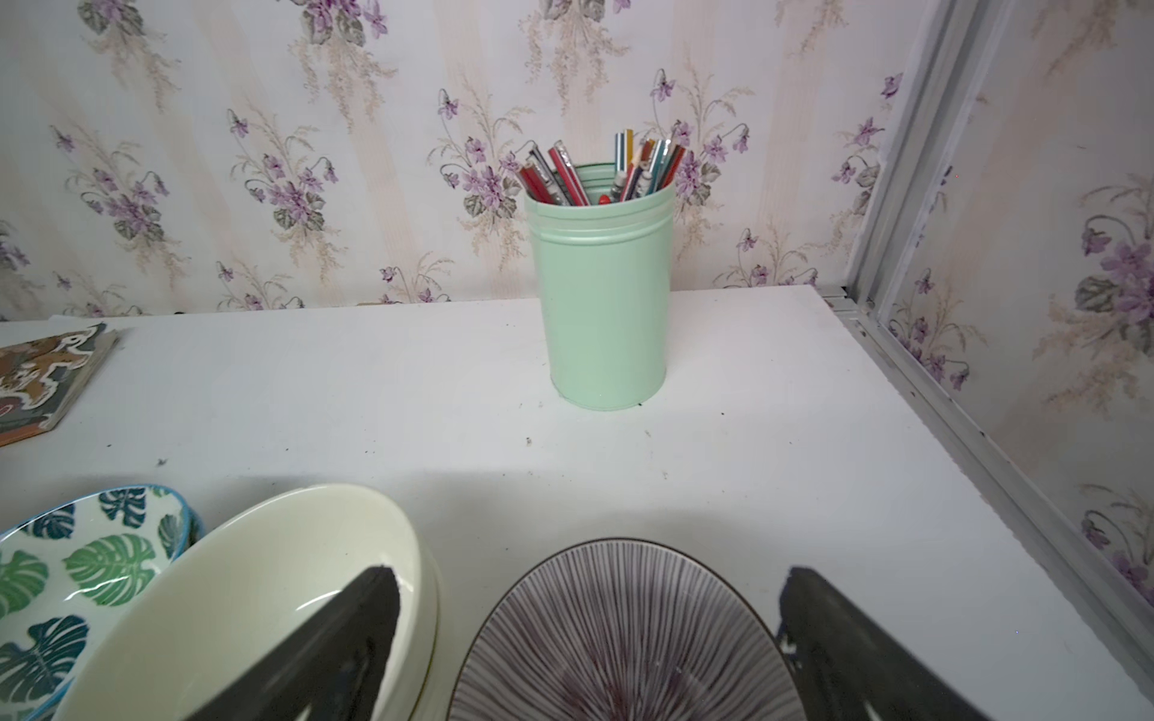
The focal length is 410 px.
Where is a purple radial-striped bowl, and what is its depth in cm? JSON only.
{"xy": [619, 637], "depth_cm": 17.4}
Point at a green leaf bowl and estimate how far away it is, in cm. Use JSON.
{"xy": [114, 544], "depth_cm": 22.2}
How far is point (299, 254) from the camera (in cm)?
50.7
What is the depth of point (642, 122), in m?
0.412
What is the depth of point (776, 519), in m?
0.251
